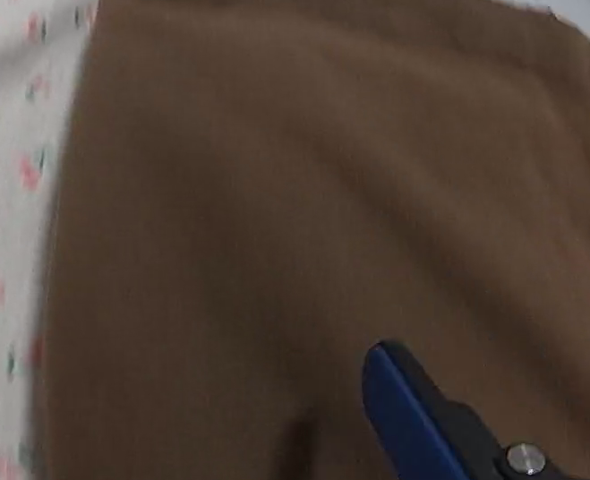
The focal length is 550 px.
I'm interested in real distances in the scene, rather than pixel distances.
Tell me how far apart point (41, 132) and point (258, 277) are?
0.365ft

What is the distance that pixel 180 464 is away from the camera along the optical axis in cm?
13.9

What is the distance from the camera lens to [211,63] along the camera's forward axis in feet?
0.680

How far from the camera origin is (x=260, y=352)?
0.163 m

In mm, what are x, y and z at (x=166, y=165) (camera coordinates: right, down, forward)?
(-43, -25, 181)

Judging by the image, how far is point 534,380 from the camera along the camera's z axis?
0.189m

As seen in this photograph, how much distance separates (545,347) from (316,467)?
102mm

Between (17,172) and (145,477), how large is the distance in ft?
0.418

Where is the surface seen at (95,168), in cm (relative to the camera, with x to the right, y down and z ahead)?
(-6.6, -2.4, 17.4)

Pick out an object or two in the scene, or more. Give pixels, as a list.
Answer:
- brown garment (317, 216)

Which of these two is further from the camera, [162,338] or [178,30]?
[178,30]

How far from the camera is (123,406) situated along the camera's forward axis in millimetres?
141

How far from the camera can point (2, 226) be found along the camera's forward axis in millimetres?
178

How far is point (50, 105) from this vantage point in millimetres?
213

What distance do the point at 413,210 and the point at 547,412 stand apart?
3.65 inches

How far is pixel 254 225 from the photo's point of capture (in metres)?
0.178
